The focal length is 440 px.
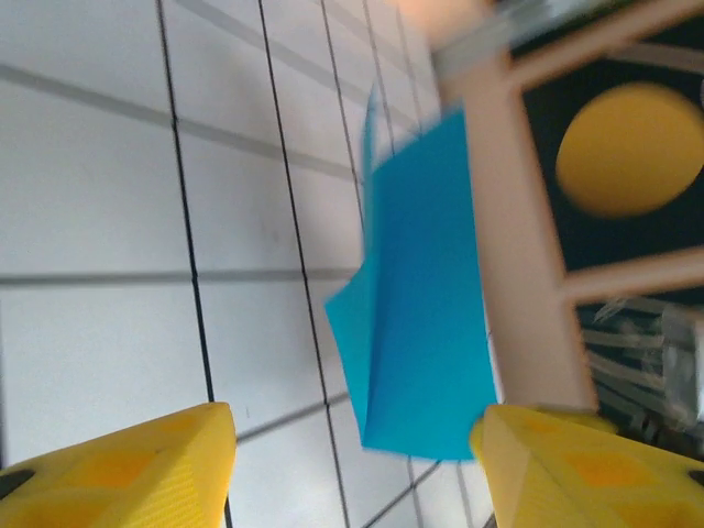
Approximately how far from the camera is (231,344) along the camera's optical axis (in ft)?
0.896

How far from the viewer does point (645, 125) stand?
605 mm

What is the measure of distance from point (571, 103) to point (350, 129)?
0.408m

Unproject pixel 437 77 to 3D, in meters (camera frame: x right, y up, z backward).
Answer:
(0.152, 0.330, -0.756)

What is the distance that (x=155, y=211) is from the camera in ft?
0.824

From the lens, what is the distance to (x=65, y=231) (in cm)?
20.9

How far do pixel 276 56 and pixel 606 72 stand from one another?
1.706 ft

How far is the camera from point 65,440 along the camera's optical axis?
7.49 inches

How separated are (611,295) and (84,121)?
0.655 metres

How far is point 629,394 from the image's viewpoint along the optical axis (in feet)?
1.977

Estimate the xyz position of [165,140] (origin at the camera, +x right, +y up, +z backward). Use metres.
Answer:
(-0.114, 0.078, -0.267)

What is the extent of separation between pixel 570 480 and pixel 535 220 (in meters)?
0.674

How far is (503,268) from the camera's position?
2.288 feet

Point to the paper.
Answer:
(424, 319)

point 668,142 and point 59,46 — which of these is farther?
point 668,142

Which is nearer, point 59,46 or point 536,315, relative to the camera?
point 59,46

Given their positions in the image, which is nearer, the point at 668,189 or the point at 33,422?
the point at 33,422

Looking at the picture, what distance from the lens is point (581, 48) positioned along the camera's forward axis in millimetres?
652
